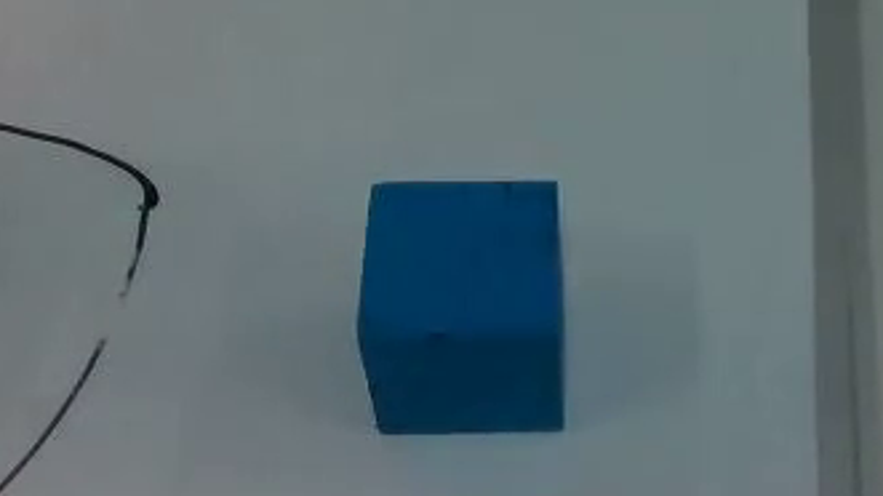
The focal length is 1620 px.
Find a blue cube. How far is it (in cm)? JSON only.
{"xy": [457, 326], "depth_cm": 39.0}
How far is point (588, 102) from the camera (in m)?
0.505
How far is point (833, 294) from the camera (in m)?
0.455
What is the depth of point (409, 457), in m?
0.428
